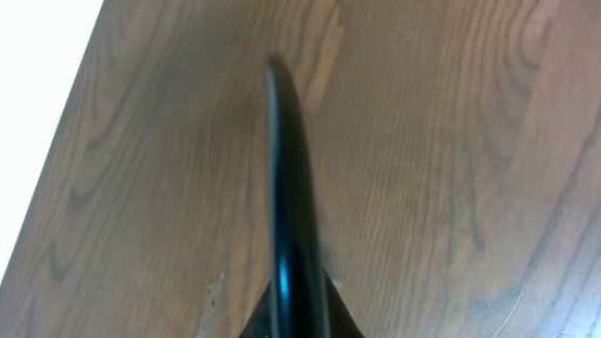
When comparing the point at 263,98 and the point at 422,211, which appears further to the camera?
the point at 263,98

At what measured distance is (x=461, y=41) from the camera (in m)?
0.335

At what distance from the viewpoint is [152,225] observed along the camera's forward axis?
40.0 cm

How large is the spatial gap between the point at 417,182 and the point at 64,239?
1.400ft

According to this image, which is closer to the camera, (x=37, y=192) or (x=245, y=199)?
(x=245, y=199)

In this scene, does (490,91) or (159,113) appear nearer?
(490,91)

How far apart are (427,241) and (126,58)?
42.1 centimetres

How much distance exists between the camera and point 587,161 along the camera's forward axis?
11.49 inches

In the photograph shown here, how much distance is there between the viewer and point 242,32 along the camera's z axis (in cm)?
40.6

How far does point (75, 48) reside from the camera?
0.463 m

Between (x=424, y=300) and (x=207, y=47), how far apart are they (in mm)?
357

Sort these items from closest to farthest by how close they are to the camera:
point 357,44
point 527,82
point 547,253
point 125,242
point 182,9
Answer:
point 547,253 < point 527,82 < point 357,44 < point 125,242 < point 182,9

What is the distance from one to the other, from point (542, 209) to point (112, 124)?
1.548 feet

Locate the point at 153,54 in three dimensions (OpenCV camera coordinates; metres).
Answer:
(-0.185, -0.144, 0.439)

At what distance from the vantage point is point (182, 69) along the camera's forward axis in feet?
1.389

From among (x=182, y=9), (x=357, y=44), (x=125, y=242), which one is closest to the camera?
(x=357, y=44)

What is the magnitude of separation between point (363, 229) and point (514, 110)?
0.170m

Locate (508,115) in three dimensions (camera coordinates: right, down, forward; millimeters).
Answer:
(183, -47, 314)

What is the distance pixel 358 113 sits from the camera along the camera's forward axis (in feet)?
1.157

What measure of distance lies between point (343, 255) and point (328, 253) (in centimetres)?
1.5

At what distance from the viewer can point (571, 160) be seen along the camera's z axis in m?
0.295

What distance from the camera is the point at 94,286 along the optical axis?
0.409m

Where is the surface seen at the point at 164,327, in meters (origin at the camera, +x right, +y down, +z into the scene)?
(-0.148, 0.172, 0.376)
